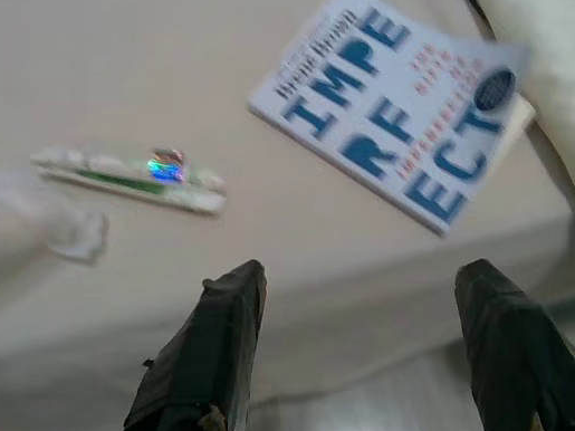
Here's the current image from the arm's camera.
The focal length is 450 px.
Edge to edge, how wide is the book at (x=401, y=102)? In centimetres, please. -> 19.3 cm
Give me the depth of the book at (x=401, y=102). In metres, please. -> 0.361 m
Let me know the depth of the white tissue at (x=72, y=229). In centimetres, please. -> 32.3 cm
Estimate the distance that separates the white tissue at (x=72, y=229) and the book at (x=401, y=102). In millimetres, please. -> 268 mm
